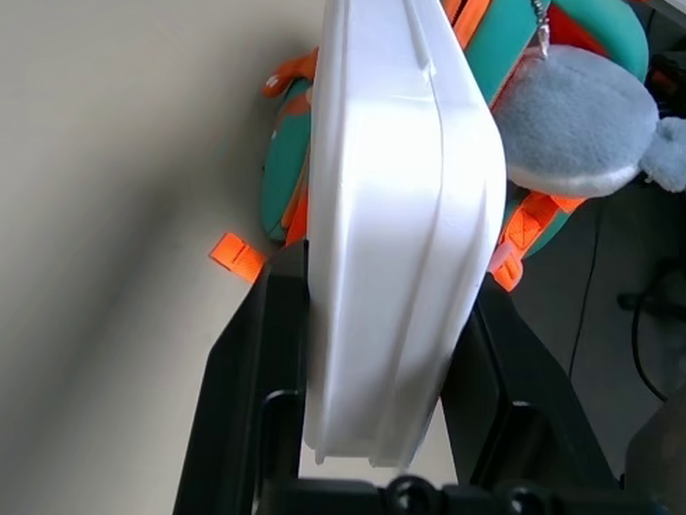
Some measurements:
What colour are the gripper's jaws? Black
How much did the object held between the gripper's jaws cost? The photo can't tell us what the held object cost.
Out of the surface at (108, 447) and the spot located at (399, 219), which one is the farther away? Return JSON. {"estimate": "surface at (108, 447)"}
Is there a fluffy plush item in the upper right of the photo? Yes, there is a fluffy plush item in the upper right.
